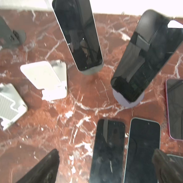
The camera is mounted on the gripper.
Right now, the phones @ (143, 145) is 7.3 in from the gripper tips.
